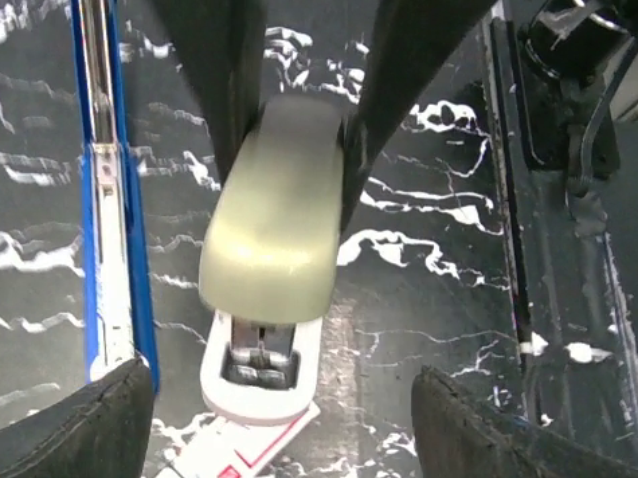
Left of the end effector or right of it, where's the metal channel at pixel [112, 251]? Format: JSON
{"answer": "left"}
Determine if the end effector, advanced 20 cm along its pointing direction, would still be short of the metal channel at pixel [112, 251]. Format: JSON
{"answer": false}
